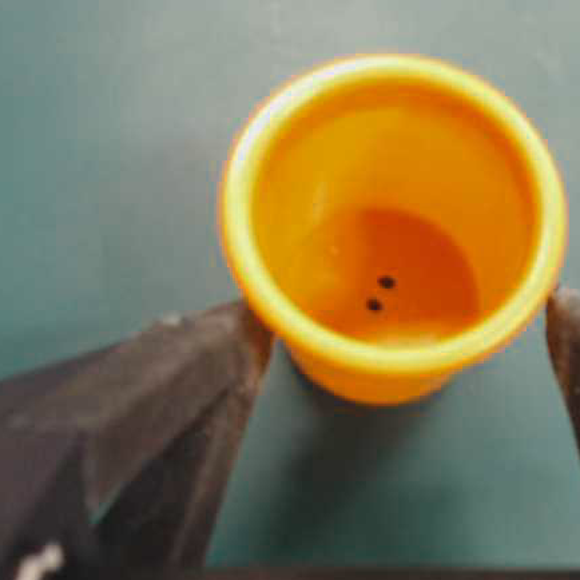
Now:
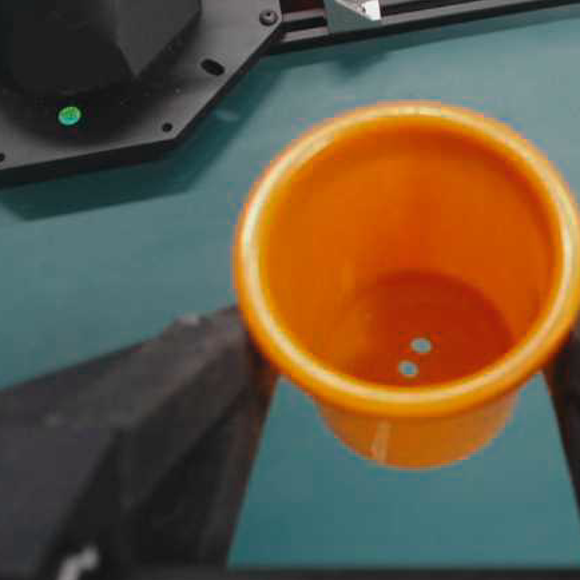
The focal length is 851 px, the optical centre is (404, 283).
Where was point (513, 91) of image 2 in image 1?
out of view
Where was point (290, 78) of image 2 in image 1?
out of view
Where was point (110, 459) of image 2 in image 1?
on the gripper
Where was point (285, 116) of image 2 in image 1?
out of view
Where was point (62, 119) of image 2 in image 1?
out of view
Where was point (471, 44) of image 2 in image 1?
out of view
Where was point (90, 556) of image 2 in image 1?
on the gripper
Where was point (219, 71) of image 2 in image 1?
out of view
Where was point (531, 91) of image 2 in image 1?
out of view
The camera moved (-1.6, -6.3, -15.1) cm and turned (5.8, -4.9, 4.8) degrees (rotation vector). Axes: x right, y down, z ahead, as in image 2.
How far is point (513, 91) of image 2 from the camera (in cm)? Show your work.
Same point in image 1: out of view, so can't triangulate
Depth ≈ 43.8 cm
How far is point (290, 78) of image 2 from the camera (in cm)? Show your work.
Same point in image 1: out of view, so can't triangulate
Depth ≈ 44.6 cm
